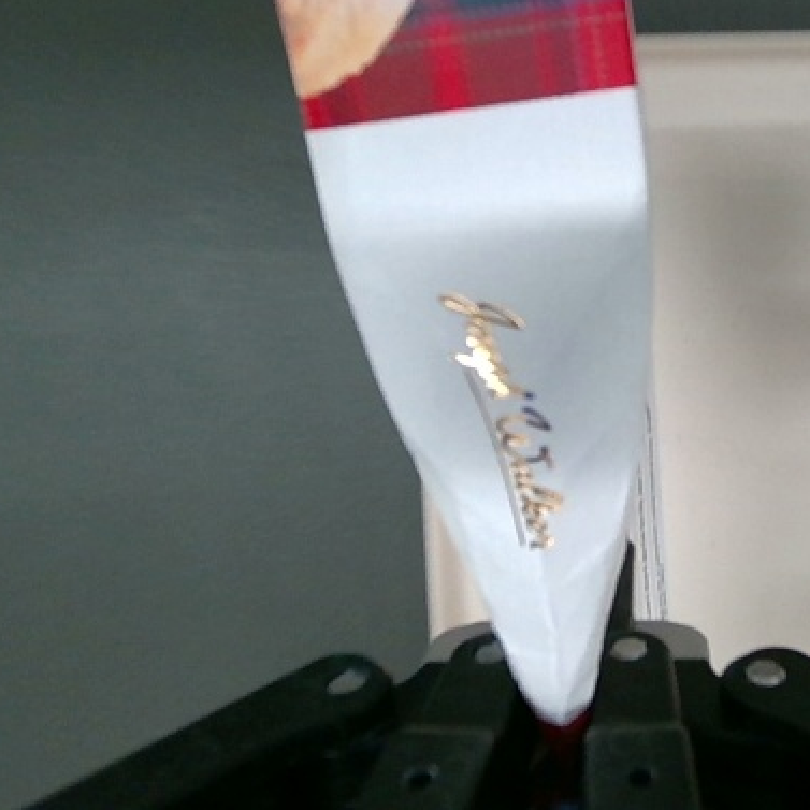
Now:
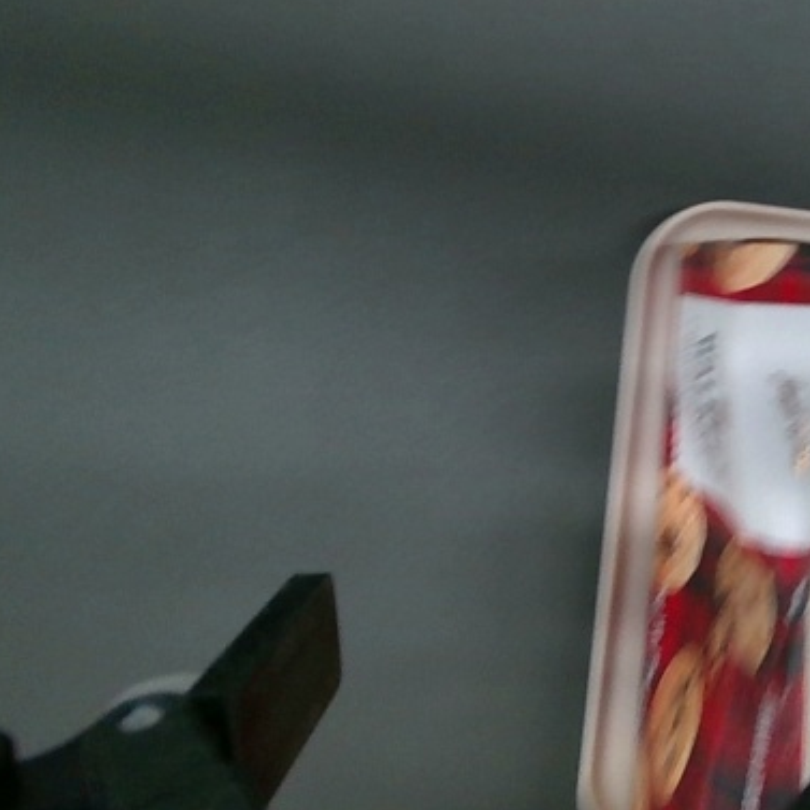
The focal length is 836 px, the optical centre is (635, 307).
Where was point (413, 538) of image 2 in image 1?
[214, 470]
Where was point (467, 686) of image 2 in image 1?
[300, 622]
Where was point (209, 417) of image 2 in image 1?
out of view
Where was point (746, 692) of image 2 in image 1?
hidden
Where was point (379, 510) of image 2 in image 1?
[172, 444]
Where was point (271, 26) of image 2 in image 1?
out of view
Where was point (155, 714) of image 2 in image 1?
on the gripper
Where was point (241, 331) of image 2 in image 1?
out of view
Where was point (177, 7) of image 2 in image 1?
out of view
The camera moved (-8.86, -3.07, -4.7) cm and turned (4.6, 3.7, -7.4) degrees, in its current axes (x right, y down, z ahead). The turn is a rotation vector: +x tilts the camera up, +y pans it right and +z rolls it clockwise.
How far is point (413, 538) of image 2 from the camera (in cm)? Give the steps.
In image 1: (214, 470)
Lens distortion: small
With the camera's turn undone = (214, 470) rotated by (-4.6, -3.7, 7.4) degrees = (113, 485)
Disparity in x = 113 − 413 = -300 px
Pixels from centre = 113 − 635 = -522 px
Depth = (focal length × move right − pixels from centre × move ahead) ÷ disparity = (836 × (-8.86) − (-522) × (-4.7)) ÷ (-300) = (-7406.96 − 2453.4) ÷ (-300) = -9860.36 ÷ (-300) = 32.9 cm
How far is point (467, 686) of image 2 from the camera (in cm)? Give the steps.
In image 1: (300, 622)
Lens distortion: small
With the camera's turn undone = (300, 622) rotated by (-4.6, -3.7, 7.4) degrees = (178, 659)
Disparity in x = 178 − 467 = -289 px
Pixels from centre = 178 − 635 = -457 px
Depth = (focal length × move right − pixels from centre × move ahead) ÷ disparity = (836 × (-8.86) − (-457) × (-4.7)) ÷ (-289) = (-7406.96 − 2147.9) ÷ (-289) = -9554.86 ÷ (-289) = 33.1 cm
